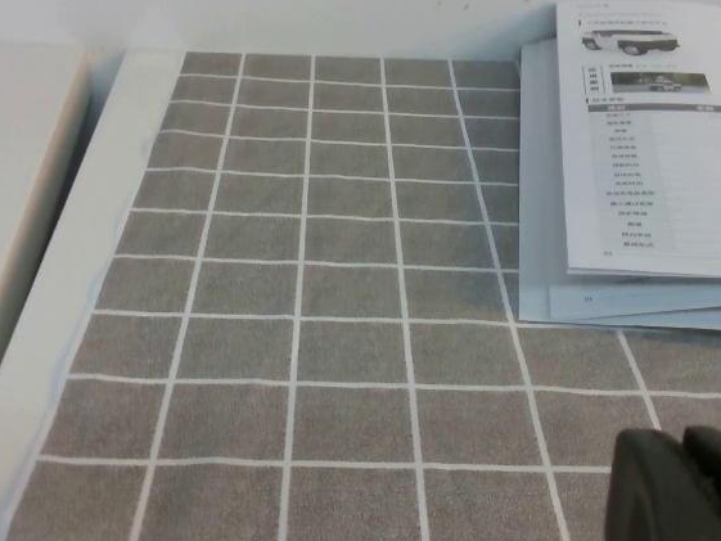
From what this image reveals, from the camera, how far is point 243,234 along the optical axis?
394 millimetres

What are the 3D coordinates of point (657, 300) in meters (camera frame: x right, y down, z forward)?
(0.134, 0.013, 0.351)

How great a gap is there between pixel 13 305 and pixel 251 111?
19.8cm

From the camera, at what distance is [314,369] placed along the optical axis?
0.323 metres

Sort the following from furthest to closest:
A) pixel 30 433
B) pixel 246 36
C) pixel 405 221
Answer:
pixel 246 36, pixel 405 221, pixel 30 433

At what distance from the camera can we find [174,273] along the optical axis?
14.49 inches

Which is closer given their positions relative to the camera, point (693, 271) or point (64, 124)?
point (693, 271)

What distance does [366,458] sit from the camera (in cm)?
29.0

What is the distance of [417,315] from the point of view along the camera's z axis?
1.159ft

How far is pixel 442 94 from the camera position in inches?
20.83

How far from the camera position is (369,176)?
17.50 inches

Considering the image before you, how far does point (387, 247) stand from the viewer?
15.44 inches

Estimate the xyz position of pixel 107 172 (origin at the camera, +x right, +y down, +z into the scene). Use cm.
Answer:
(-13.9, -5.4, 43.3)

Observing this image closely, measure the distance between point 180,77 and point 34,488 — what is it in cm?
32.4

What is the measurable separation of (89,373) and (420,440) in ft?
0.448

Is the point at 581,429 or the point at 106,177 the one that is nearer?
the point at 581,429

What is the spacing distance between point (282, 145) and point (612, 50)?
215 mm

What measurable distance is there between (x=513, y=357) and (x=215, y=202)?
18.0cm

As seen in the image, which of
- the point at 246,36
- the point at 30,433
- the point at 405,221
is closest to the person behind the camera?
the point at 30,433

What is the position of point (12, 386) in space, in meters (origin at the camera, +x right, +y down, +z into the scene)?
(-0.138, 0.046, 0.311)

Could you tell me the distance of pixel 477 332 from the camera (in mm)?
346

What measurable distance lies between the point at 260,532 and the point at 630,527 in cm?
18.7

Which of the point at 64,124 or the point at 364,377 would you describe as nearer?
the point at 364,377
